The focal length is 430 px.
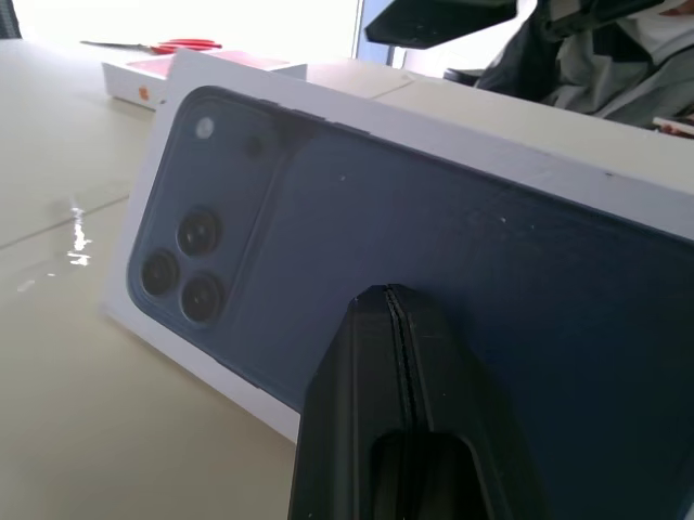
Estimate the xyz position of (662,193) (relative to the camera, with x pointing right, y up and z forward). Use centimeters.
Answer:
(6.5, 1.4, 8.8)

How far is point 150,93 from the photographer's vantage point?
13.58 inches

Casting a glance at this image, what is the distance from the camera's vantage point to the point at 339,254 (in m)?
0.110

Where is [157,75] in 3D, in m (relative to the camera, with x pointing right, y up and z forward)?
(-0.153, 0.152, 0.342)

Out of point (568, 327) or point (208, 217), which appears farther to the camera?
point (208, 217)

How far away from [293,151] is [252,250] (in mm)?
30

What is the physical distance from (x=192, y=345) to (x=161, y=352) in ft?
0.068

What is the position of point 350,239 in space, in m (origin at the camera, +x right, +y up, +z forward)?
(0.001, 0.006, 0.109)

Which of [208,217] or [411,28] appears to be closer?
[208,217]

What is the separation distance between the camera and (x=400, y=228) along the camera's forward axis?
105mm

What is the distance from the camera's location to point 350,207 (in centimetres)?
11.0

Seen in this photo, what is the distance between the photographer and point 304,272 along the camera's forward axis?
0.376ft

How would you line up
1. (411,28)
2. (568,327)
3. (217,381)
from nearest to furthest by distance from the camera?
(568,327) < (217,381) < (411,28)

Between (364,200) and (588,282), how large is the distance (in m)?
0.054

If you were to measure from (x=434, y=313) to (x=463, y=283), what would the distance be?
0.023 meters

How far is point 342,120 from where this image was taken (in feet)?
0.379

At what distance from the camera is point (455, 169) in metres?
0.103

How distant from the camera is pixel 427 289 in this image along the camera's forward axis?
0.100 m

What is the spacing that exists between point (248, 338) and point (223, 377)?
0.047 feet

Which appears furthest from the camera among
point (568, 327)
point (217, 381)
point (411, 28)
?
point (411, 28)

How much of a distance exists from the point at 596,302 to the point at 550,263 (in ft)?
0.040

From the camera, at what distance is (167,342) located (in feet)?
0.440

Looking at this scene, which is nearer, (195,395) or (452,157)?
(452,157)
